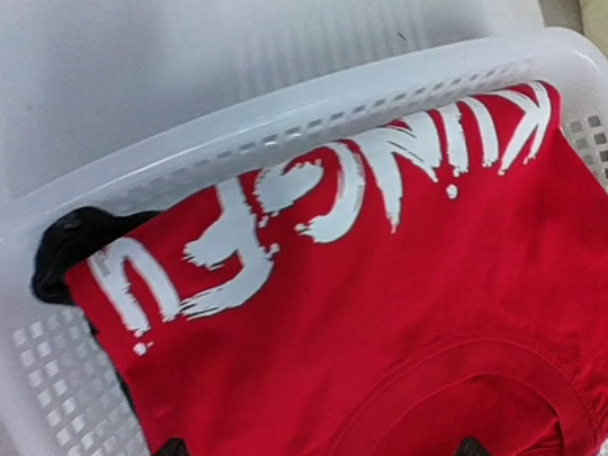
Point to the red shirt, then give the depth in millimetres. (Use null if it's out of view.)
[378, 319], 198 millimeters

